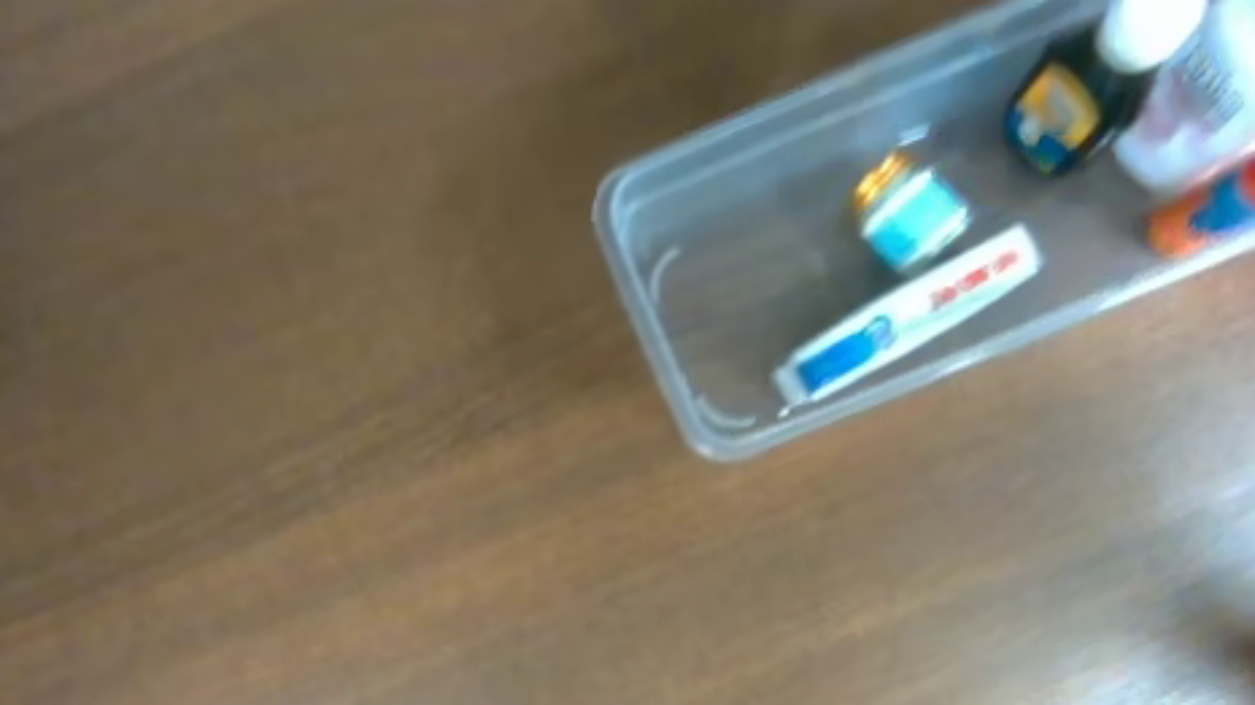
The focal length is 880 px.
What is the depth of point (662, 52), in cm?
47.2
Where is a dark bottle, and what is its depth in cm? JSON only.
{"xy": [1078, 98], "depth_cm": 38.6}
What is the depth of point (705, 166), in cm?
38.7
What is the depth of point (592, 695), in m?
0.453
